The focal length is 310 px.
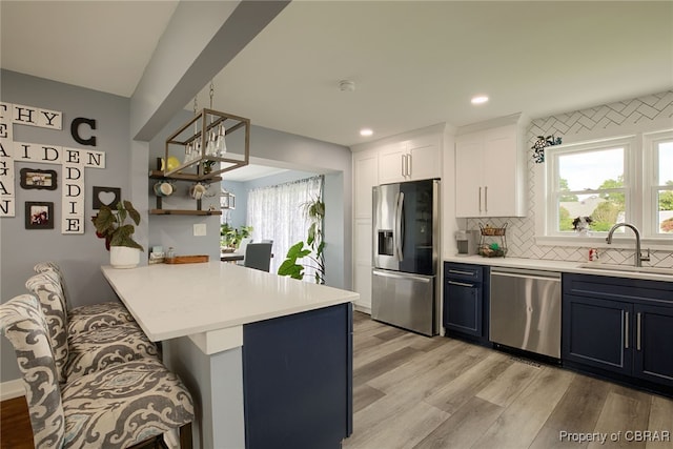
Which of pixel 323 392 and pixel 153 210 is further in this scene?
pixel 153 210

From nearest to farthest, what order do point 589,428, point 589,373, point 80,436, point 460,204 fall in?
point 80,436
point 589,428
point 589,373
point 460,204

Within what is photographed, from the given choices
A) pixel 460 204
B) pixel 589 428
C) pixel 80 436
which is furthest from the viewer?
pixel 460 204

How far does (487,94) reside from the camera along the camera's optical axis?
2.70m

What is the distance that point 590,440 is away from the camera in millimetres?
1813

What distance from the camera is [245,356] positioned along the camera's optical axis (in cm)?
121

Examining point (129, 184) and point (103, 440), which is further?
point (129, 184)

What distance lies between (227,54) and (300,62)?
95 centimetres

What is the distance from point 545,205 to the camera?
11.0ft

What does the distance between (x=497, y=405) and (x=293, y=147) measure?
3.27 meters

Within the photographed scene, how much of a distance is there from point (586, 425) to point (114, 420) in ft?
8.32

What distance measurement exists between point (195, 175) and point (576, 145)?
12.4ft

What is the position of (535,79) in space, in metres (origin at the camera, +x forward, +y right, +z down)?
(2.42, 1.55, -1.13)

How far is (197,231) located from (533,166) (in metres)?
3.63

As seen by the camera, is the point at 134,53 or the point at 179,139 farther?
the point at 179,139

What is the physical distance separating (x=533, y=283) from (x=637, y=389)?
993 mm

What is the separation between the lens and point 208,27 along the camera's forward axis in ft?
4.12

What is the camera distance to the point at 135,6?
164cm

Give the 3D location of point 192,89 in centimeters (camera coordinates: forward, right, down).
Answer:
(169, -78, -73)

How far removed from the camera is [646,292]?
7.62 feet

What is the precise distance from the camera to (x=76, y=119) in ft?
8.31

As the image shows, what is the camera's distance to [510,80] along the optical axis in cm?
244

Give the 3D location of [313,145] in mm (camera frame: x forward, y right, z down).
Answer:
(4137, -299, -1044)
